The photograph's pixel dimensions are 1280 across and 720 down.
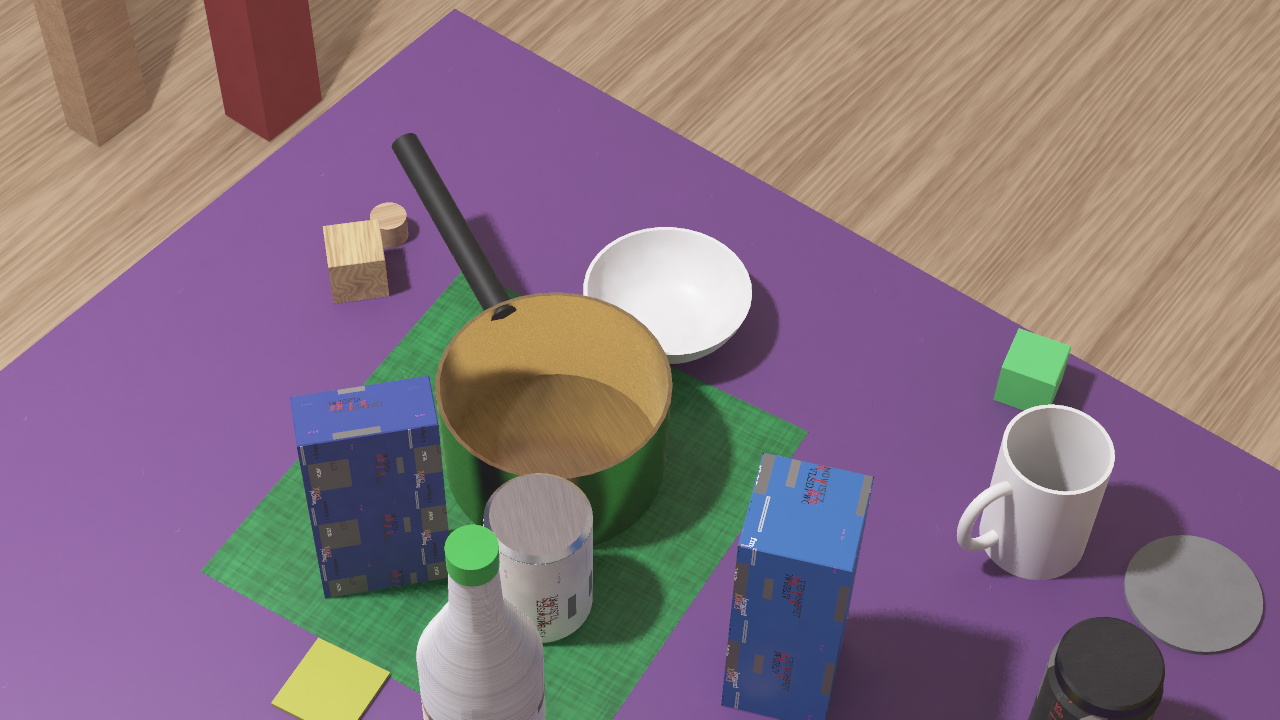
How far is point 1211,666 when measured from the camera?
4.742 feet

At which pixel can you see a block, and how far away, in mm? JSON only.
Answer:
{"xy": [1031, 371], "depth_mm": 1554}

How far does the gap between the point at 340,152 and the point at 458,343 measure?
31.6 centimetres

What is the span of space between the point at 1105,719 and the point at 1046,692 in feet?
0.148

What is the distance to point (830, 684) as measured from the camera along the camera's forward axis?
1360 mm

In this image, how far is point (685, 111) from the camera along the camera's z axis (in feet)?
9.721

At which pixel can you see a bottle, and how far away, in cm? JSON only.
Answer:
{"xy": [479, 642], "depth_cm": 118.0}

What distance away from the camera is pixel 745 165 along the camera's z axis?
2898 millimetres

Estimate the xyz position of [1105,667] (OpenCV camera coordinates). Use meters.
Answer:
(0.299, 0.197, 1.315)

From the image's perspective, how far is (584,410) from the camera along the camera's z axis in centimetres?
157.0

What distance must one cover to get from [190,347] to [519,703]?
20.71 inches

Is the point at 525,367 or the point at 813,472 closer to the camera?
the point at 813,472

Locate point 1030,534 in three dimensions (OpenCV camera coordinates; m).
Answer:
(0.275, 0.123, 1.446)

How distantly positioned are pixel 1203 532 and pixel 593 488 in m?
0.458

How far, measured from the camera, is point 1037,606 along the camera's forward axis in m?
1.473

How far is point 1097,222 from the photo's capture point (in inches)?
111.95

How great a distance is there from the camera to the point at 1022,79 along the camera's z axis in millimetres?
3019

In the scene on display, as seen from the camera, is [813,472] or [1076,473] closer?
[813,472]

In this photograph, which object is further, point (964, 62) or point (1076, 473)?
point (964, 62)
